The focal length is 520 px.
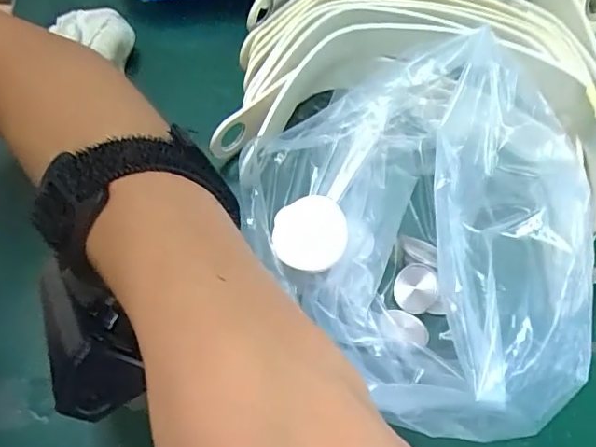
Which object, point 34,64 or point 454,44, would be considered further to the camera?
point 454,44

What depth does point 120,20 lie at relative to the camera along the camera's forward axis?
0.34 meters

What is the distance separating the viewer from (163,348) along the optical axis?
0.399 ft

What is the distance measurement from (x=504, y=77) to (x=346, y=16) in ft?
0.45

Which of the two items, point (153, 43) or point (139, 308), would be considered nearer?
point (139, 308)

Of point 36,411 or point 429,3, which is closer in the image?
point 36,411

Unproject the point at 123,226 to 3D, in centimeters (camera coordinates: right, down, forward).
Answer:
(-5.3, 0.1, 16.0)

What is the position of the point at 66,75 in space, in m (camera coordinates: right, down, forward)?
(-0.095, -0.061, 0.219)

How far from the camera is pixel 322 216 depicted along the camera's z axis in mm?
244

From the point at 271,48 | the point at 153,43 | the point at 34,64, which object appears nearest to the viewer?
the point at 34,64

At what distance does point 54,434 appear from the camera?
9.44 inches

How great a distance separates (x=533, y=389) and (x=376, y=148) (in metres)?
0.15

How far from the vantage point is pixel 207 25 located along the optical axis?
36.7cm

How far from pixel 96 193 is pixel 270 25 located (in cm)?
20.9

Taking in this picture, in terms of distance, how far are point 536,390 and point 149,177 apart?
0.17m

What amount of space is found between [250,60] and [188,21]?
0.08 metres

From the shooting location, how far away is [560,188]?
208mm

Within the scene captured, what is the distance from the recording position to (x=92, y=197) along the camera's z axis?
0.17 meters

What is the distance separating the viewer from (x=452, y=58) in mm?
248

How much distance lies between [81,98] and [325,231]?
117mm

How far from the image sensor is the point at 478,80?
23.9cm

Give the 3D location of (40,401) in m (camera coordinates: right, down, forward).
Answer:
(-0.120, 0.083, 0.246)

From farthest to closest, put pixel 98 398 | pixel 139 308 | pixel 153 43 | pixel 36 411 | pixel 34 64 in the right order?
pixel 153 43
pixel 36 411
pixel 34 64
pixel 98 398
pixel 139 308
